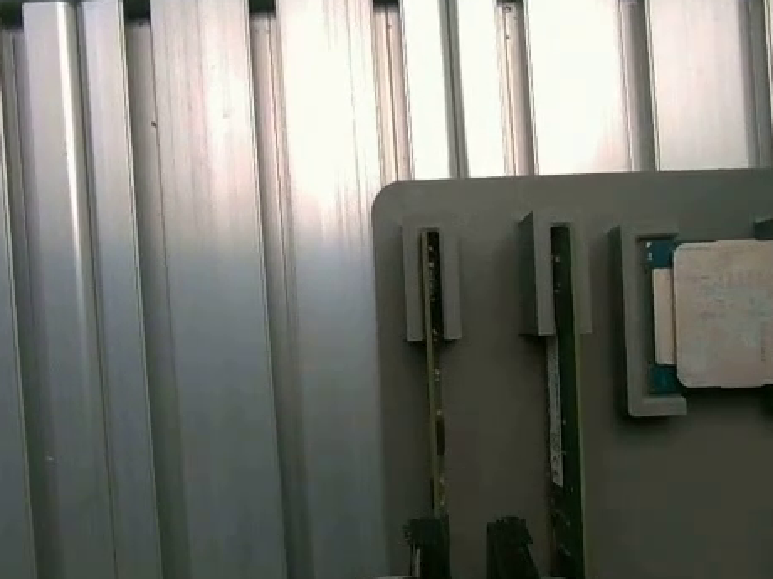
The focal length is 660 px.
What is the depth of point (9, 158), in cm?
21.0
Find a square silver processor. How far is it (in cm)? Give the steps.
Location: (745, 291)
Opposite edges: (742, 240), (742, 386)
Size in the image = 386 - 240 = 146 px
Real size ≈ 4.3 cm
Distance = focal length × real size / size in the image = 660 × 4.3 / 146 = 19.4 cm
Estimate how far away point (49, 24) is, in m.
0.21
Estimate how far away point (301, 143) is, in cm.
21.1
